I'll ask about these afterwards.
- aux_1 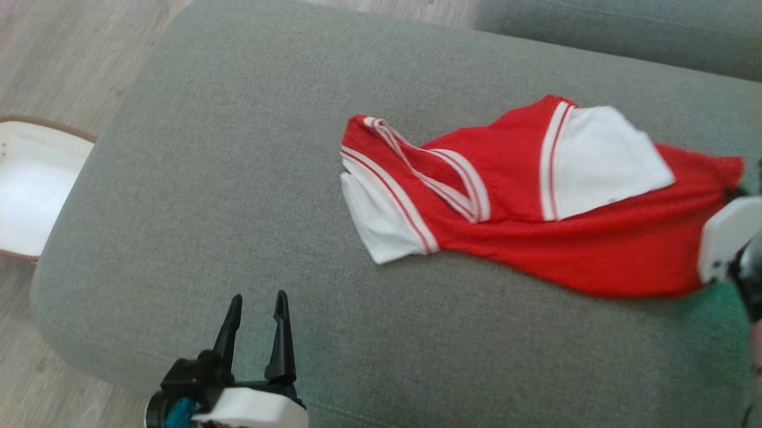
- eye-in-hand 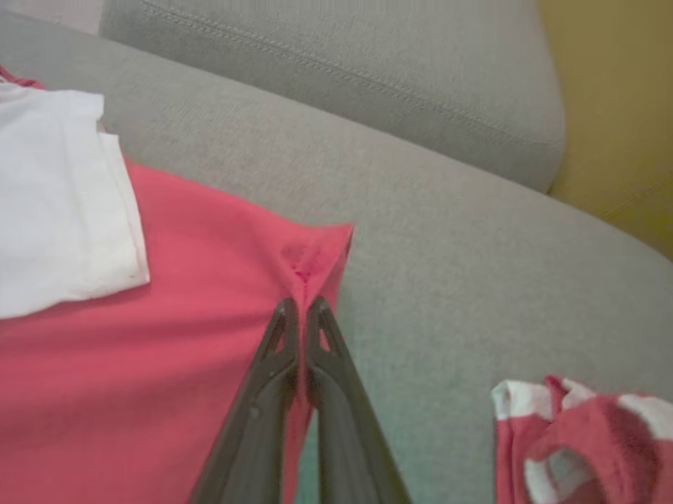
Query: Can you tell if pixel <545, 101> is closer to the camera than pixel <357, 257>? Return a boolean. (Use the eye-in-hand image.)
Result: False
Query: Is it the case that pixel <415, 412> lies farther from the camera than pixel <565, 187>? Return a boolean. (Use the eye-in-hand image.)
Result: False
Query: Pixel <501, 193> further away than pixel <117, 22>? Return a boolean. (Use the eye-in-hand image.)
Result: False
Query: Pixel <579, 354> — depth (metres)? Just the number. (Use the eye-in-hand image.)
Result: 0.190
